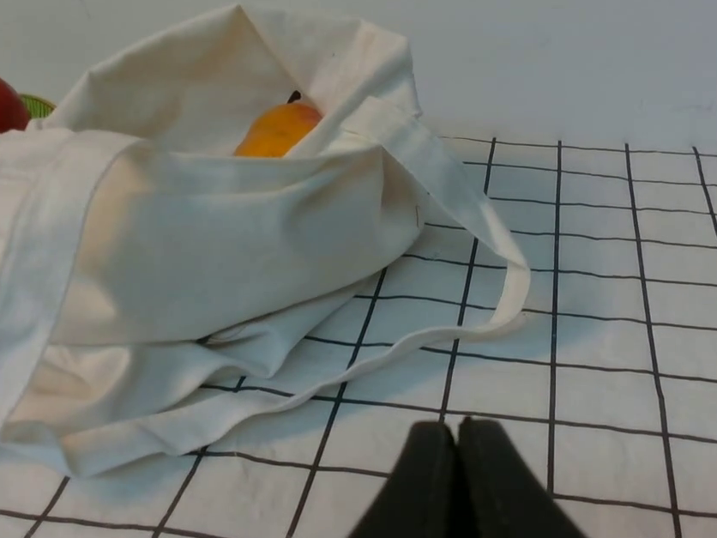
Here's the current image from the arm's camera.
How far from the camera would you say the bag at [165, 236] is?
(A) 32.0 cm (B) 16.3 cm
A
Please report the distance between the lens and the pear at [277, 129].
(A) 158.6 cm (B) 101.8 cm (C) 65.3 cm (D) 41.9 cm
D
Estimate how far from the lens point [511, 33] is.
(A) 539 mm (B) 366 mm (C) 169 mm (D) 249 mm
A
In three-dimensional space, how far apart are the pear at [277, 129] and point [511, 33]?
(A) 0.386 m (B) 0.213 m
B
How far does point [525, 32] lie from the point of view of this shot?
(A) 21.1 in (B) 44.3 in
A
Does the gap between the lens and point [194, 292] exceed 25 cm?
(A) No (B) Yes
B
